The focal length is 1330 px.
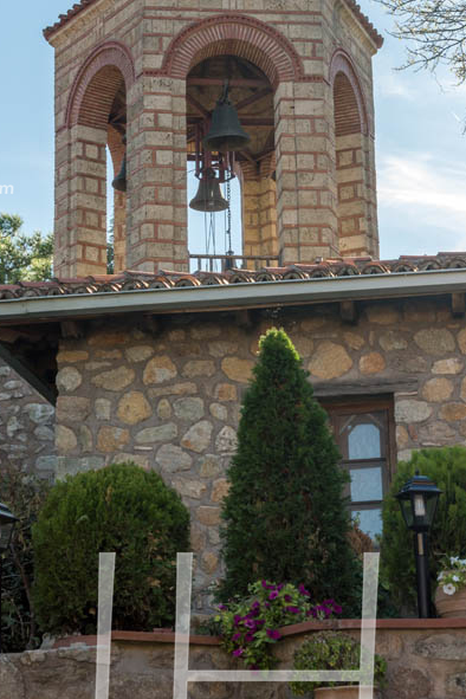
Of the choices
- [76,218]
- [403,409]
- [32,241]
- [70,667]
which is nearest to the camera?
[70,667]

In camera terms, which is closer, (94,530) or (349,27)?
(94,530)

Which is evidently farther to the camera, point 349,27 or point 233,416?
point 349,27

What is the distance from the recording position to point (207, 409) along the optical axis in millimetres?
10091

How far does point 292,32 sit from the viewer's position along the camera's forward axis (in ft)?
49.2

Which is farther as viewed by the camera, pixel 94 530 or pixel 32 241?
pixel 32 241

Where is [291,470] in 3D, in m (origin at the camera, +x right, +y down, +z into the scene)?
(0.36, 0.74, 8.21)

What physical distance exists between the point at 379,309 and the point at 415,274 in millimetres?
623

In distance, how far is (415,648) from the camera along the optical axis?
732cm

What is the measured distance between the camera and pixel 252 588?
25.9ft

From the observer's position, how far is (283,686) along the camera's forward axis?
7.46 m

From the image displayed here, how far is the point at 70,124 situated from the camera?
1544 cm

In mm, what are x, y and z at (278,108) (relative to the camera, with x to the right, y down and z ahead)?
(502, -2664, 14703)

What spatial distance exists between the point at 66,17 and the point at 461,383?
8167mm

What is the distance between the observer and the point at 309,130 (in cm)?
1465

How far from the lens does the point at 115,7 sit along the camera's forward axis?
50.4 ft

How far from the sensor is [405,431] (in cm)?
988

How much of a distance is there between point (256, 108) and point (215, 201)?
181 cm

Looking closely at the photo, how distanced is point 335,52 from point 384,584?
8708mm

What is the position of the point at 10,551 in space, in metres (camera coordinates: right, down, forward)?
(-2.13, 1.93, 12.63)

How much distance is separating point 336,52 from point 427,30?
3.25 metres

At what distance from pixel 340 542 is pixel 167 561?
3.52 feet

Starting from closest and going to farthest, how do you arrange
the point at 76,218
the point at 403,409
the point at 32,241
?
the point at 403,409 < the point at 76,218 < the point at 32,241
